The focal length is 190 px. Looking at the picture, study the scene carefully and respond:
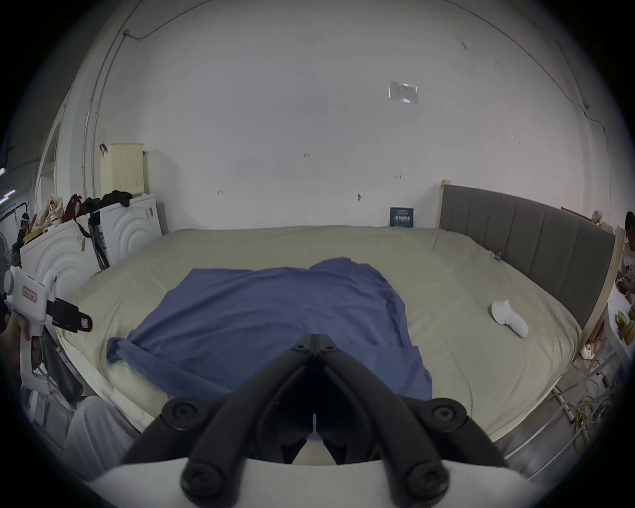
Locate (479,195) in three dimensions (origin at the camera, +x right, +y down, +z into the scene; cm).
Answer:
(80.8, -29.3, 67.8)

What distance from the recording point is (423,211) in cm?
117.4

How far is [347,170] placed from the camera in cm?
111.3

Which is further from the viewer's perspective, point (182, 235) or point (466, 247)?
point (182, 235)

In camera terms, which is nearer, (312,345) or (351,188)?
(312,345)

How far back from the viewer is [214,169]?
1.129 meters

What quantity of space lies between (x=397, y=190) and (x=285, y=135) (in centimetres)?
81.9

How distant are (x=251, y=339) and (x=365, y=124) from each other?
1.271m

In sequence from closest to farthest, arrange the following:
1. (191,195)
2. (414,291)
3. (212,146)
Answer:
1. (414,291)
2. (212,146)
3. (191,195)

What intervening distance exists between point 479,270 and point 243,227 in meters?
1.372

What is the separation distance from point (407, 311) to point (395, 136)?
1.130 metres

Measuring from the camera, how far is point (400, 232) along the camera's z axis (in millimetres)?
996

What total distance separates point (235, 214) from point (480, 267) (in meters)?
1.428

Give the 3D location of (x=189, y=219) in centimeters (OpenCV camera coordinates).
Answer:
(-103.8, -28.2, 127.1)

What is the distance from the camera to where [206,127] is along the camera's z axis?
1008 mm

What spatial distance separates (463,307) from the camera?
0.378 m

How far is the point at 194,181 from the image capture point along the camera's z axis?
3.806 ft

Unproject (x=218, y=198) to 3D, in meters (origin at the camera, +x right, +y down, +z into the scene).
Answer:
(-0.722, -0.406, 1.208)

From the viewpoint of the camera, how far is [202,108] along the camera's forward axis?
0.945 metres

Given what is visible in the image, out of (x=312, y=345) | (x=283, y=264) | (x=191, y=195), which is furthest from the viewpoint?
(x=191, y=195)

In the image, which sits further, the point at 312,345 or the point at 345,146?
the point at 345,146

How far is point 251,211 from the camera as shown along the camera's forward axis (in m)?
1.234

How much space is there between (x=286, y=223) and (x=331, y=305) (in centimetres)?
91.9
